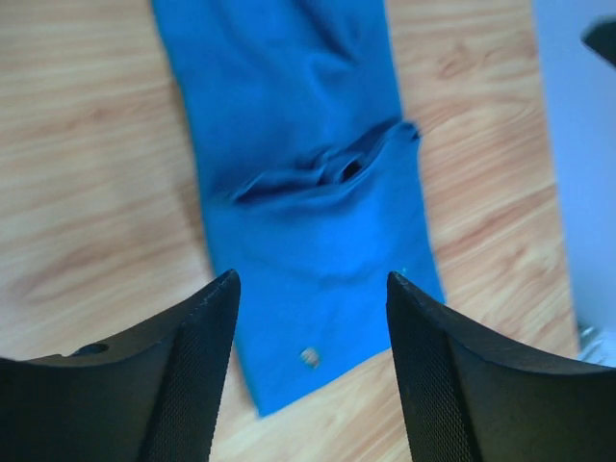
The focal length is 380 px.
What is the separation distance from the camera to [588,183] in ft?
1.657

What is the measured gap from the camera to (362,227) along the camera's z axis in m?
0.288

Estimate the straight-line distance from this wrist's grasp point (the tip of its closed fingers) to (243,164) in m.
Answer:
0.122

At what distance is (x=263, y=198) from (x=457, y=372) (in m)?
0.176

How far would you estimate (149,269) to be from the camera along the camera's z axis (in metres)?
0.233

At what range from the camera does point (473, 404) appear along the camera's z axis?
2.74 inches

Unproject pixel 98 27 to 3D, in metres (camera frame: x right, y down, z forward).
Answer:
(-0.124, -0.118, 0.212)

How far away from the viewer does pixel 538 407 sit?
0.166 ft

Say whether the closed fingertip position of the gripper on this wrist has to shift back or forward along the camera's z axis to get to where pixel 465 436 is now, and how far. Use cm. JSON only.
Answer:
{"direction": "back", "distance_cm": 7.6}

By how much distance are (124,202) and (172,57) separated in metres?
0.094

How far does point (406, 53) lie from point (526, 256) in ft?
0.932

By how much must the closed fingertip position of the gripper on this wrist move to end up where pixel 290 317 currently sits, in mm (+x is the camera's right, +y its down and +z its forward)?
(-16, 37, 110)

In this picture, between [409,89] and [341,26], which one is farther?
[409,89]

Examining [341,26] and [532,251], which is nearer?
[341,26]

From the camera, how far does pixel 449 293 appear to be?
0.383m

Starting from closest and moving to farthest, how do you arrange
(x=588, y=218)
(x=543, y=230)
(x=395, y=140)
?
(x=395, y=140) → (x=543, y=230) → (x=588, y=218)

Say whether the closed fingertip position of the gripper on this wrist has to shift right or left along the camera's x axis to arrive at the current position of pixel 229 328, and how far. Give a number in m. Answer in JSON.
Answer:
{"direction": "left", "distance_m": 0.030}

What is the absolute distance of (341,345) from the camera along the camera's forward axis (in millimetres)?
281

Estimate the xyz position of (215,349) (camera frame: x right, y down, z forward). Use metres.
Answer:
(-0.031, 0.036, 0.116)

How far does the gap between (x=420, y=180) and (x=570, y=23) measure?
0.325 m

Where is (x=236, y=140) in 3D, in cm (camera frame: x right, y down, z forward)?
(-5.0, -6.0, 23.8)

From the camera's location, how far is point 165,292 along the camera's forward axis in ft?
0.782

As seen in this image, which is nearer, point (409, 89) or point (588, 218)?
point (409, 89)

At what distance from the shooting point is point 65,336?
0.211 metres

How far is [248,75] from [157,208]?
101 millimetres

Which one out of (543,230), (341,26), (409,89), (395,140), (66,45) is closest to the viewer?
(66,45)

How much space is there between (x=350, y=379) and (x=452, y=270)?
0.507 feet
